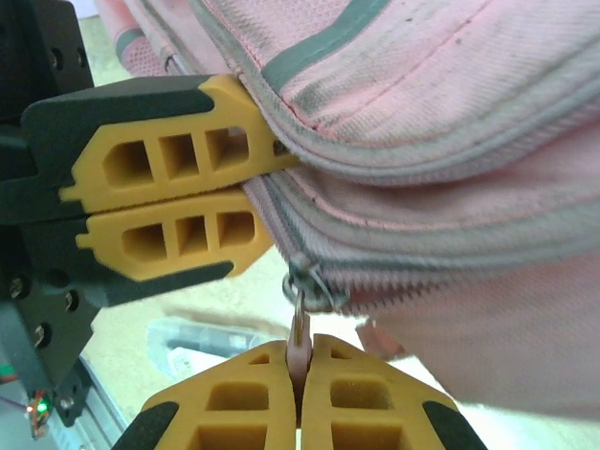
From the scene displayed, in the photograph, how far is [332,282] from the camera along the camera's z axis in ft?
0.256

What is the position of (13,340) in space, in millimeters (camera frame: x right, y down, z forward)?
(-72, 29, 93)

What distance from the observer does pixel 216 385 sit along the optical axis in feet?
0.230

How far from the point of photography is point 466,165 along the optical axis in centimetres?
6.5

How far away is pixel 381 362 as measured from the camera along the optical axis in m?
0.078

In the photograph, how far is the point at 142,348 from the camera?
0.334 metres

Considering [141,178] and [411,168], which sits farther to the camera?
[141,178]

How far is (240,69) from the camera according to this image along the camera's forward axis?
0.094 metres

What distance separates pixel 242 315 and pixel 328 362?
0.637ft

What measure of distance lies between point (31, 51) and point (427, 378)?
0.684ft

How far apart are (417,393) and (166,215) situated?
0.068m

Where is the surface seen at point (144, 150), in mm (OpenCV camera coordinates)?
(-40, -19, 96)

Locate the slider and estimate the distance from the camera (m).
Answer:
(310, 281), 0.079 m

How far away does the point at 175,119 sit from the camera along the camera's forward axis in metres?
0.084

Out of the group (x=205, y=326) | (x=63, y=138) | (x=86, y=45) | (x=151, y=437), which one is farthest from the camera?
(x=86, y=45)

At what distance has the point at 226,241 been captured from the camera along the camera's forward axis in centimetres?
10.2

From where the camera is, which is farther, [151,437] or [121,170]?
[121,170]

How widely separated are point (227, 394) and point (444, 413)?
3.9 cm
